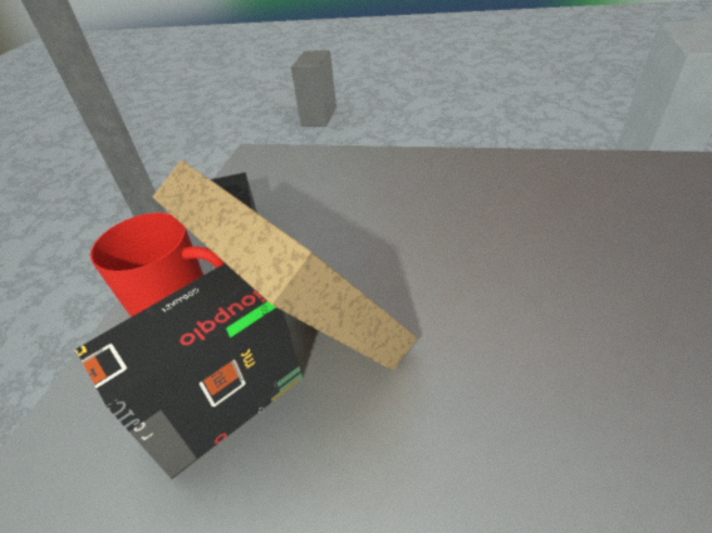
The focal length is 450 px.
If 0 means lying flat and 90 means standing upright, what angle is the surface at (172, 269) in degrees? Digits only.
89
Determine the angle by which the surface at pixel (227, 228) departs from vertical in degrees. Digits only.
60
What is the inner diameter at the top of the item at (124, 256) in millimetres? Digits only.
74
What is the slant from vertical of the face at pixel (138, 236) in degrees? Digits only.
1
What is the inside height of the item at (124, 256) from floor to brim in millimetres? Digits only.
60
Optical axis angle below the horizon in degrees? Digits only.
42
